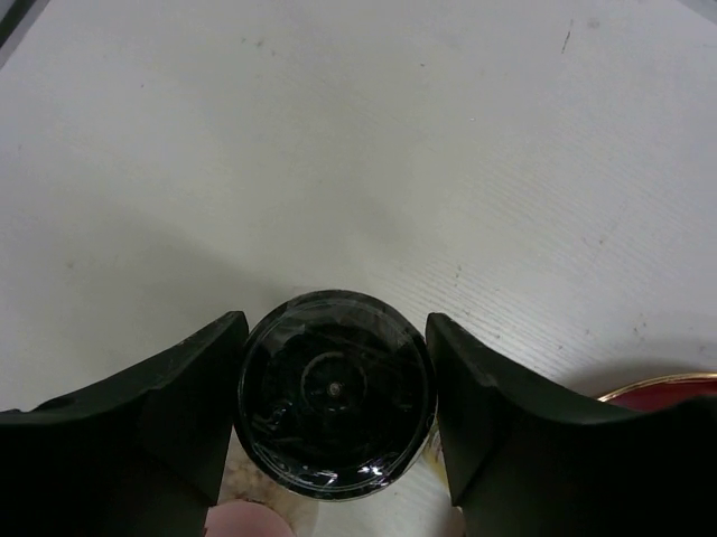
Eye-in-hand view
Is point (300, 252) in excess of 0.1 metres from the lens?
Answer:
Yes
the depth at point (564, 227) in m?
Answer:
0.274
Judge whether point (272, 93) lies more than 0.6 metres away from the camera.
Answer:
No
i need the depth for point (483, 21)
[m]
Answer:
0.282
Compute the norm of the vector from point (272, 93) to point (564, 227). [m]
Answer:
0.201
how far away is point (122, 314) from the camera in this shot
[m]
Answer:
0.257
Depth to point (241, 300), please. [m]
Answer:
0.260
Find the distance between point (122, 314) and point (241, 300). [m]
Answer:
0.070
